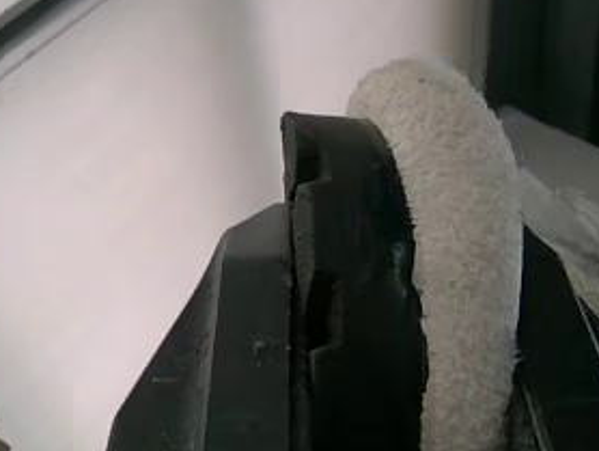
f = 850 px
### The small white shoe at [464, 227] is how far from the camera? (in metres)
0.071 m.

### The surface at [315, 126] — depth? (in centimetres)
8.6 cm.

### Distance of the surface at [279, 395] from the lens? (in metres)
0.062 m.

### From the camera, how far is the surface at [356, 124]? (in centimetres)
8.7 cm.

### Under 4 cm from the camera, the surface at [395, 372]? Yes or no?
No.

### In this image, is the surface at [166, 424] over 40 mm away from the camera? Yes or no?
Yes.

